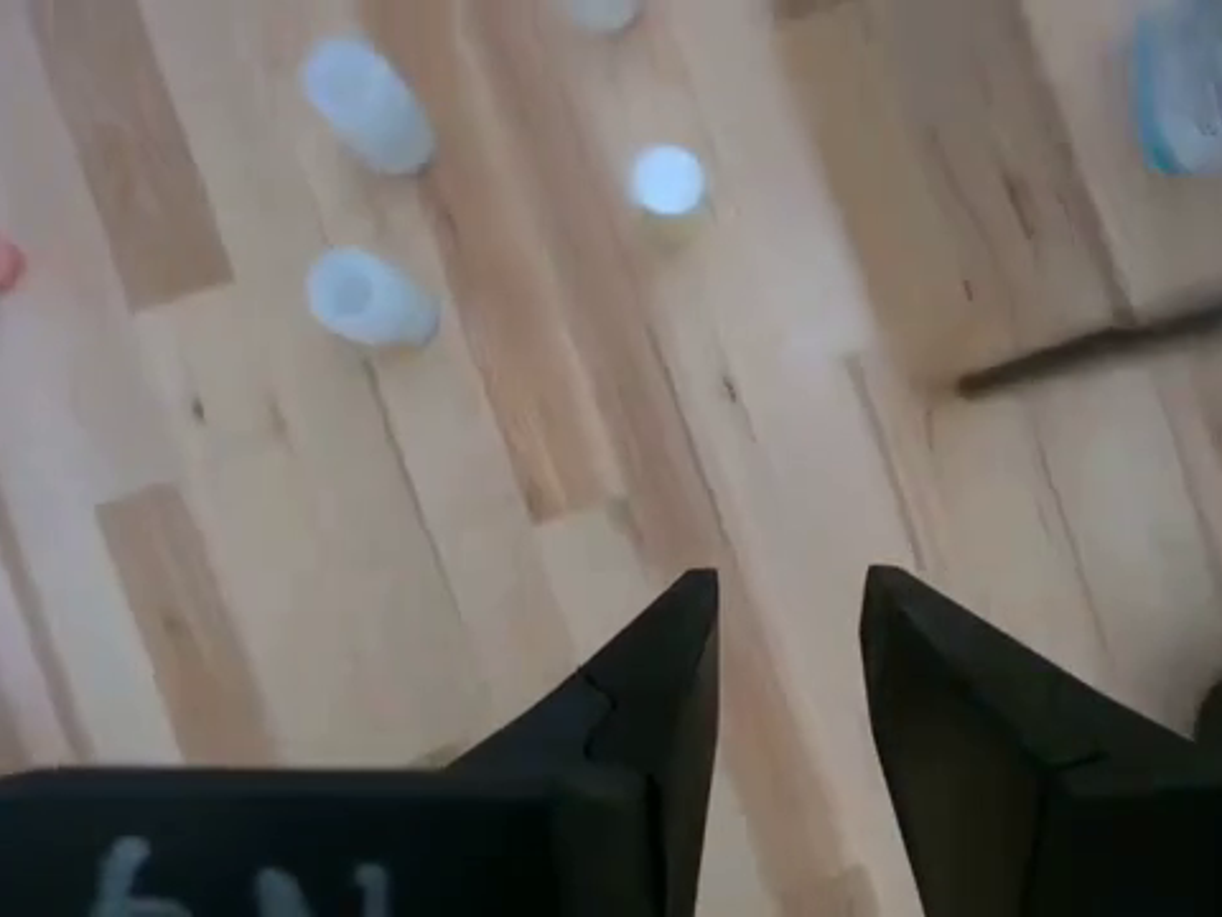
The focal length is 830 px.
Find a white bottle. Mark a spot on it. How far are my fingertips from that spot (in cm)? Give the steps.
Where the fingertips would meet: at (796, 606), depth: about 10.9 cm
White bottle: at (357, 90), depth: about 31.6 cm
Ahead = object depth - fingertip depth = 31.6 - 10.9 = 20.7 cm
Right of the fingertips: about -14.9 cm
Down from the fingertips: about -16.3 cm
Straight-line distance = sqrt(ahead^2 + right^2 + down^2) = sqrt(20.7^2 + (-14.9)^2 + (-16.3)^2) = 30.3 cm
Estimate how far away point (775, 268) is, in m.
0.371
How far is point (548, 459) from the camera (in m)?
0.363
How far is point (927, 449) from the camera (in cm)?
37.8
